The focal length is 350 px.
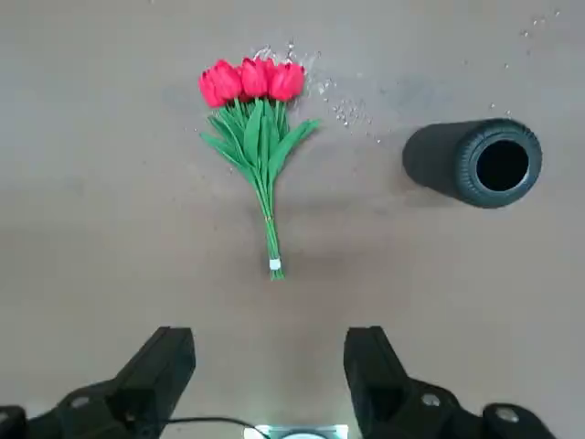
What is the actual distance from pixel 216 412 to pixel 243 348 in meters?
0.147

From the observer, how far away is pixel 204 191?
0.560 m

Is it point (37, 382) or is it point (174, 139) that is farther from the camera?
point (37, 382)

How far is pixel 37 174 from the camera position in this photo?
0.554 m

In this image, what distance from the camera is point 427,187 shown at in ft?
1.830

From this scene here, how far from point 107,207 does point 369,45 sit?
1.558 feet

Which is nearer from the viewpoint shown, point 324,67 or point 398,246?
point 324,67

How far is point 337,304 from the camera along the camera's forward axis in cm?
60.4

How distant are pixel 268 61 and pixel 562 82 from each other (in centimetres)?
43.7

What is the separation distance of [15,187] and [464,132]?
654mm

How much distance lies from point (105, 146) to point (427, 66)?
501 mm

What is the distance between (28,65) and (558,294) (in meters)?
0.917

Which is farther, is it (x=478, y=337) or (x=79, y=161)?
(x=478, y=337)

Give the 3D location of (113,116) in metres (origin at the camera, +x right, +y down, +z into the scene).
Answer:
(-0.276, -0.162, 0.533)

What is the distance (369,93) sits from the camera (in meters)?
0.525

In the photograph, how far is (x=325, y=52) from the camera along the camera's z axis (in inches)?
20.13

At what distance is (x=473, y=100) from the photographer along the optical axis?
0.527 m

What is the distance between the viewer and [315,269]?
0.590 m

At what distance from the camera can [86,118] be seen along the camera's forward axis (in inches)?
21.02

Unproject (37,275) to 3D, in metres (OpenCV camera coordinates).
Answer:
(-0.437, 0.089, 0.594)

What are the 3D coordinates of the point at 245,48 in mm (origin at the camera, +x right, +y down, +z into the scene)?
(-72, -253, 510)
